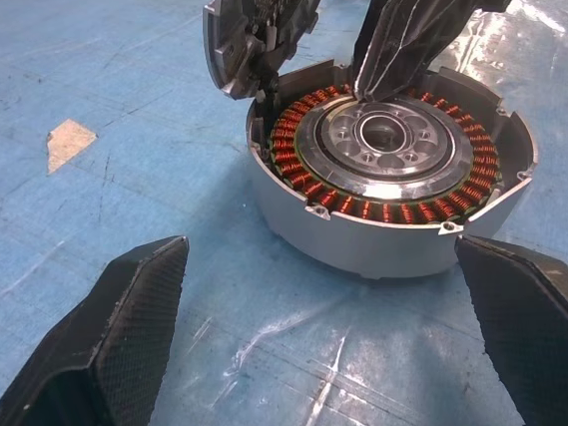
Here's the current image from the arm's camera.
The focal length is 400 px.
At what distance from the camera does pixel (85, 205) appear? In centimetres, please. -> It's about 15.3 cm away.
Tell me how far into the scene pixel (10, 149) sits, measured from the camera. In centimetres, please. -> It's roughly 17.8 cm from the lens.
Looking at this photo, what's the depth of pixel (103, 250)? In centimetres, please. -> It's roughly 13.8 cm from the lens.
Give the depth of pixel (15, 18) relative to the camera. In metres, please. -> About 0.273 m.
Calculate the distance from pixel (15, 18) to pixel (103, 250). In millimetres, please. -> Roughly 239 mm in a straight line.
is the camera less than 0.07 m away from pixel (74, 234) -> nope
